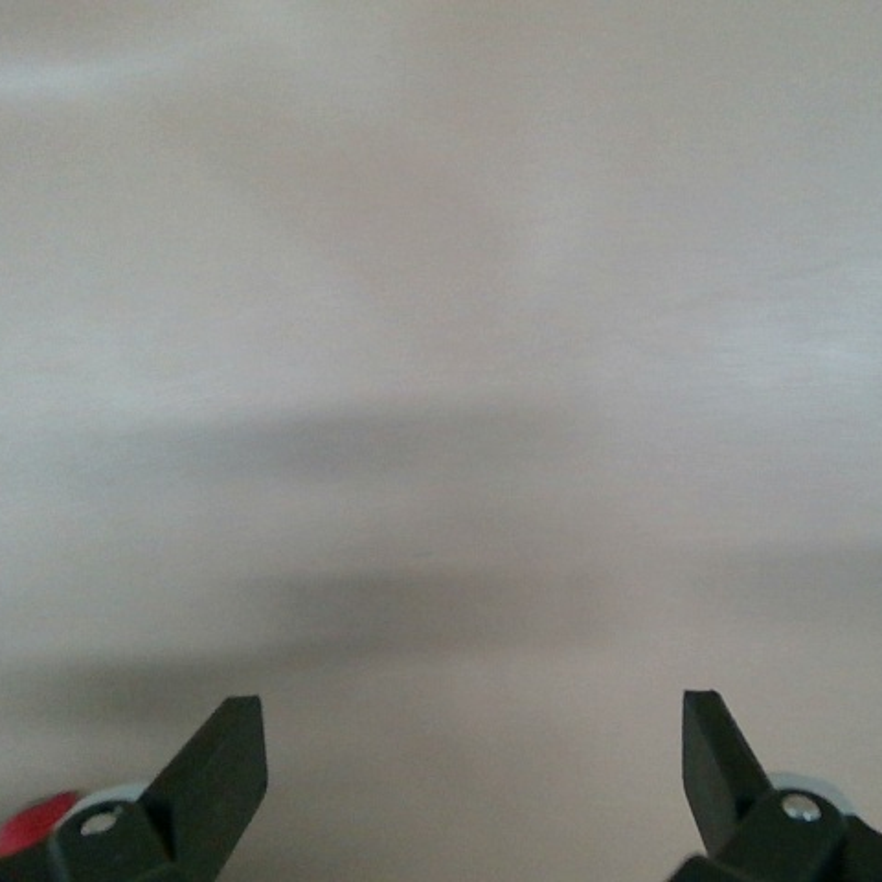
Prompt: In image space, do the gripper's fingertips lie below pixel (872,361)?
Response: Yes.

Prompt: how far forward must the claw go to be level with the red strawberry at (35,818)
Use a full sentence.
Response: The axial distance from the jaws to the red strawberry at (35,818) is 0.161 m.

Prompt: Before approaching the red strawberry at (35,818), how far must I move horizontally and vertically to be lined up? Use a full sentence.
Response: In the plane perpendicular to the gripper's axis, the tool must move to align with the red strawberry at (35,818) by 0.220 m left and 0.139 m down.

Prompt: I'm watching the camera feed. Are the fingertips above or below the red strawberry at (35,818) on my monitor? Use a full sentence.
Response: The fingertips appear above the red strawberry at (35,818) in the photo.

